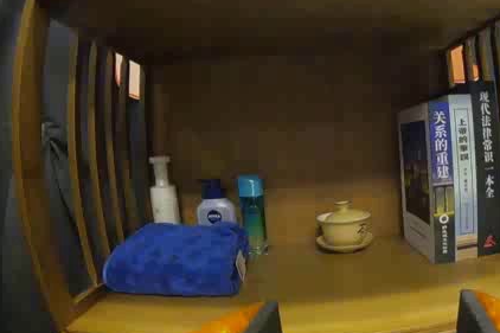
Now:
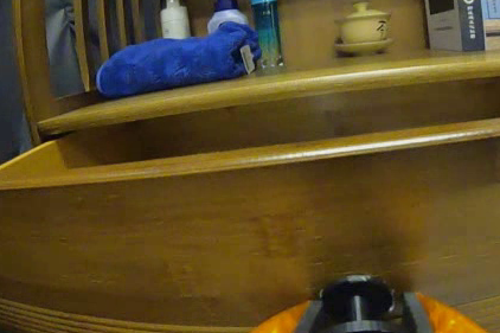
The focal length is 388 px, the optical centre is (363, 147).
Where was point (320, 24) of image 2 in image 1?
[303, 213]
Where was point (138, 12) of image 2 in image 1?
[129, 192]
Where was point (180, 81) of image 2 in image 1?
[184, 294]
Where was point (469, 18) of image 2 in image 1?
[443, 236]
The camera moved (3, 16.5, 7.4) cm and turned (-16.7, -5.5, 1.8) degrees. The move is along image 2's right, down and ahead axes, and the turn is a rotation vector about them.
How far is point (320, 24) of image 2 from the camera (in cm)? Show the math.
Match in image 1: (303, 213)
Lens distortion: too large to triangulate
Depth ≈ 62.6 cm
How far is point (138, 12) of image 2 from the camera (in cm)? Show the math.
Match in image 1: (129, 192)
Lens distortion: too large to triangulate
Depth ≈ 47.9 cm
